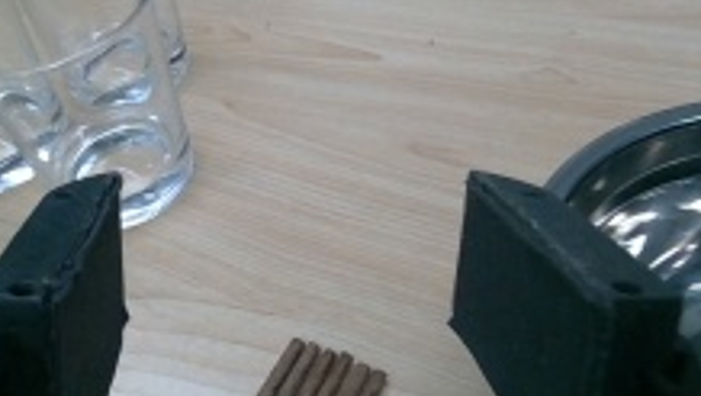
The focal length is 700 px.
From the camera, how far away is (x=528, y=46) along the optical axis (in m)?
0.326

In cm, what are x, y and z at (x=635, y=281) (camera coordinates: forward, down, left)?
(7.7, 0.9, -2.8)

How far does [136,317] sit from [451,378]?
0.360 ft

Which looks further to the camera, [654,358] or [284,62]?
[284,62]

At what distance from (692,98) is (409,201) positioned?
118 millimetres

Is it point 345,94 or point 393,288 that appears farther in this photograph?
point 345,94

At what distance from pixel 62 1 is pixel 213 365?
0.516 feet

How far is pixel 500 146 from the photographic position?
28.4 cm

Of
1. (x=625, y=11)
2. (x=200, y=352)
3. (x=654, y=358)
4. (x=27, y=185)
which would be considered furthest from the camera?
(x=625, y=11)

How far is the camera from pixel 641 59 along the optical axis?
31.1 cm

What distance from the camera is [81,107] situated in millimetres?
232

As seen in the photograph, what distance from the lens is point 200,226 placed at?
0.886 ft

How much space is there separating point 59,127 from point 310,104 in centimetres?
11.7

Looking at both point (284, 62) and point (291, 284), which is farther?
point (284, 62)

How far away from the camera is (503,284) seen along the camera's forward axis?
9.3 cm

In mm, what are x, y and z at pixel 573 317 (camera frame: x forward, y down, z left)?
(78, 12, -23)

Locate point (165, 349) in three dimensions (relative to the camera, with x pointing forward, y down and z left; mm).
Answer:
(233, 52, 63)

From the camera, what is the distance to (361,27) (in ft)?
1.157

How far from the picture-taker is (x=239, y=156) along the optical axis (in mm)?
297

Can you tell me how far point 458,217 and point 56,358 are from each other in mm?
206

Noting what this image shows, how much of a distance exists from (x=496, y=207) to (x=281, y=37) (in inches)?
11.01

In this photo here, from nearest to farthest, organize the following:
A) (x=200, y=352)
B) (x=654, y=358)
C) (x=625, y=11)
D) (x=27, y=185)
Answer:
(x=654, y=358)
(x=200, y=352)
(x=27, y=185)
(x=625, y=11)

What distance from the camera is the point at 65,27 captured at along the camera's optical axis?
27.3 centimetres
